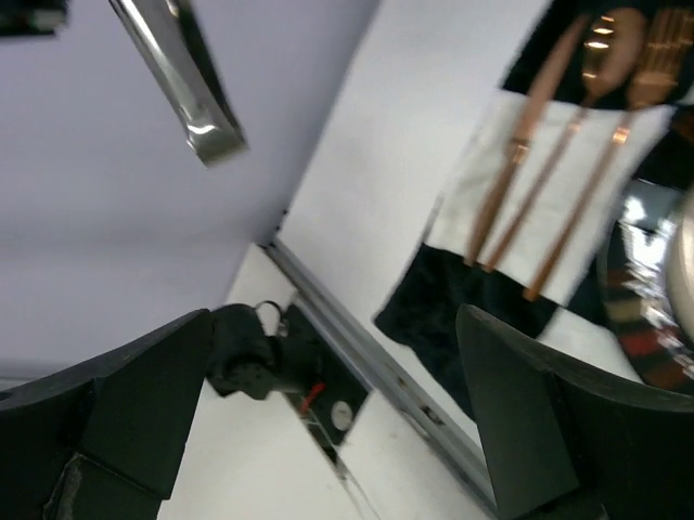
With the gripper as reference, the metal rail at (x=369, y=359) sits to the right.
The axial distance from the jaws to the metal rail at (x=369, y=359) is 133mm.
